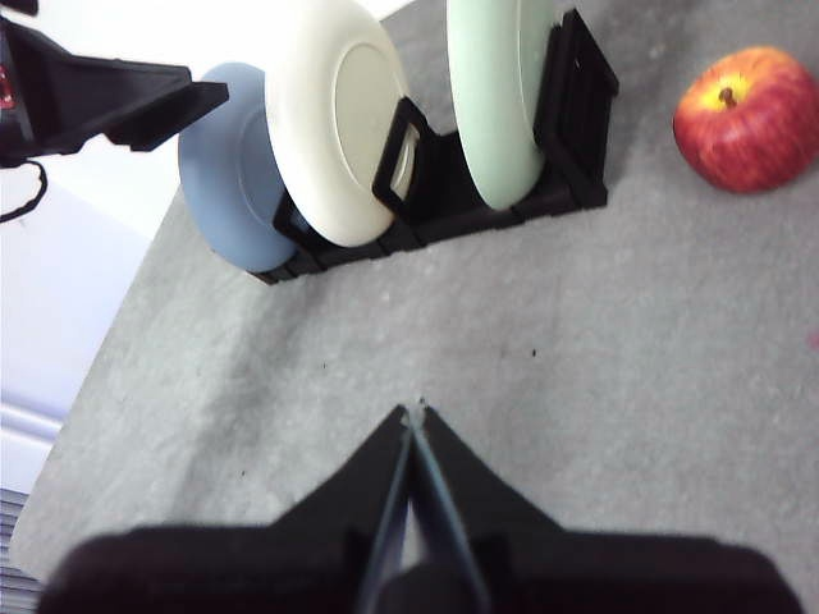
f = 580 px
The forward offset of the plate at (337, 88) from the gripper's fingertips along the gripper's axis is 13.6 in.
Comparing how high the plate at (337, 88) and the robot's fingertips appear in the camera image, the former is higher.
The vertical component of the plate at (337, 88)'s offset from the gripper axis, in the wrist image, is 2.6 in up.
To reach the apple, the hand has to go right.
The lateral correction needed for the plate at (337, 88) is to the left.
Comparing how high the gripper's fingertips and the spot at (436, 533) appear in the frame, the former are higher.
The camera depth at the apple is 11.8 in.
